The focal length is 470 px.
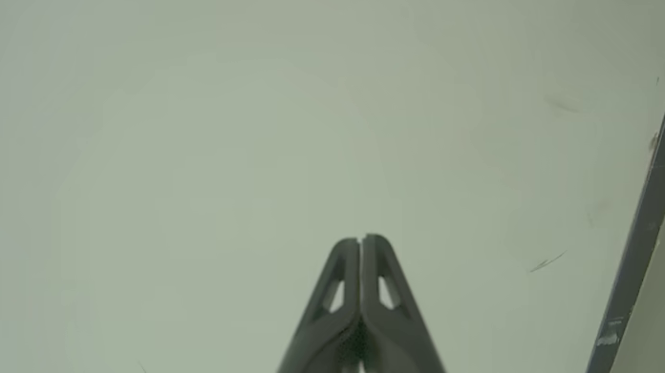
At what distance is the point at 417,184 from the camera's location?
0.59 m

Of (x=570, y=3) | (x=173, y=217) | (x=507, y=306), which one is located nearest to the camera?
(x=570, y=3)

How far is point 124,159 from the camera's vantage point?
538mm

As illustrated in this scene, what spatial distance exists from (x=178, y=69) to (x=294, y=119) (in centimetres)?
13.0

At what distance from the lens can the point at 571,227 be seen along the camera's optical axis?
0.65 metres

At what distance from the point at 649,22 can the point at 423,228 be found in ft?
1.11

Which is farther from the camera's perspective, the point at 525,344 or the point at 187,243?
the point at 525,344

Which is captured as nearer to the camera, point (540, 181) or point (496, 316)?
point (540, 181)

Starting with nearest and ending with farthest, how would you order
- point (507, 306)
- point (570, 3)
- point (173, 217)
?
point (570, 3) < point (173, 217) < point (507, 306)

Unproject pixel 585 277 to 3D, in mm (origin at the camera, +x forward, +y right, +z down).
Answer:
(702, 387, 138)

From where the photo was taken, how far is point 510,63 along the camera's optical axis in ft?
1.72

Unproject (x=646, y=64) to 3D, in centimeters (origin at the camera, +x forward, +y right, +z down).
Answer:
(53.5, 35.4, -13.8)

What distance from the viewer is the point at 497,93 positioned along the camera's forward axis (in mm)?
540

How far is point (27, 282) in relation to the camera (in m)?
0.61

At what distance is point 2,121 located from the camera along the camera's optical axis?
50.0 cm

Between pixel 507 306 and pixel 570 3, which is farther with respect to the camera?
pixel 507 306

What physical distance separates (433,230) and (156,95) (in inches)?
14.85

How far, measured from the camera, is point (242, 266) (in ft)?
2.07

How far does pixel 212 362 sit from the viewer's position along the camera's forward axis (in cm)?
71.8

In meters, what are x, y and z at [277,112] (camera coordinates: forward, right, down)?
(0.528, -0.059, -0.080)

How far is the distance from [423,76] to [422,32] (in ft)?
0.15

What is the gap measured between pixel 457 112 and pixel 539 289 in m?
0.34

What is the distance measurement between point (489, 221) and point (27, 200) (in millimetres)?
575
